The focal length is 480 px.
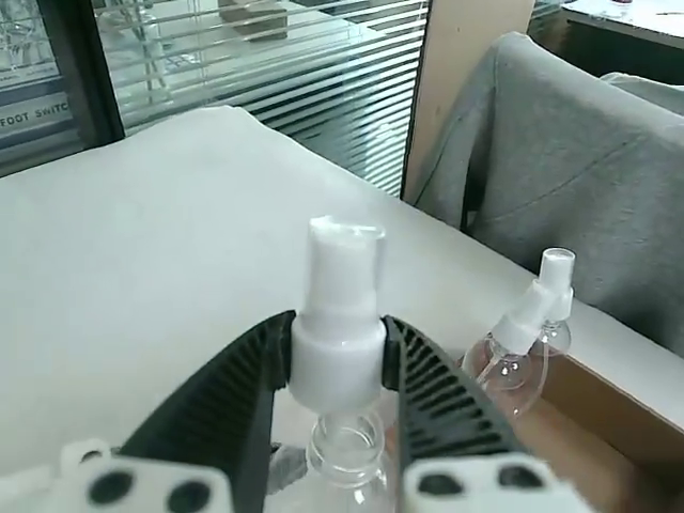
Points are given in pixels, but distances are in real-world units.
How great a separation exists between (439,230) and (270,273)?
19.6 cm

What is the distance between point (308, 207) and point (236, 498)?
50.0 cm

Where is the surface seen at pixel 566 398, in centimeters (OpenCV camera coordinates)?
(16.2, 10.7, 36.6)

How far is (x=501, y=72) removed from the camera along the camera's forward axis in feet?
1.526

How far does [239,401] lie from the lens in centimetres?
9.5

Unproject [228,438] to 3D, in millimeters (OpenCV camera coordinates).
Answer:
(-22, 32, 85)

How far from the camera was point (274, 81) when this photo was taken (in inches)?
32.98

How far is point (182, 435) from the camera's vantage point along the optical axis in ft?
0.278

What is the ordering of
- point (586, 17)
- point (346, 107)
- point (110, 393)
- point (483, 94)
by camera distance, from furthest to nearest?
point (586, 17) → point (346, 107) → point (483, 94) → point (110, 393)

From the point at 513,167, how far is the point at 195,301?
0.336m

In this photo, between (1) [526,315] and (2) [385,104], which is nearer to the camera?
(1) [526,315]

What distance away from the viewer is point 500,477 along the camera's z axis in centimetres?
7.5

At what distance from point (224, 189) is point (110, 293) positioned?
19.0cm

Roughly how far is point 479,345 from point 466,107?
29.3 cm

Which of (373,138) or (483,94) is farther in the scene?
(373,138)

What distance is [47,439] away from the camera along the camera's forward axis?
33.9 cm

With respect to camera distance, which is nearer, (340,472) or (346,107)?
(340,472)

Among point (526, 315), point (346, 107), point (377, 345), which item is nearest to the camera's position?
point (377, 345)

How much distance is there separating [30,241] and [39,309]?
0.101 metres

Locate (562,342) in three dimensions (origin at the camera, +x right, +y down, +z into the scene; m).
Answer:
(0.137, 0.056, 0.315)

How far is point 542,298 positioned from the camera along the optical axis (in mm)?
269

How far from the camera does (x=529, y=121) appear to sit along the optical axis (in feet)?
1.481

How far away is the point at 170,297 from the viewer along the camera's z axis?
44.8cm
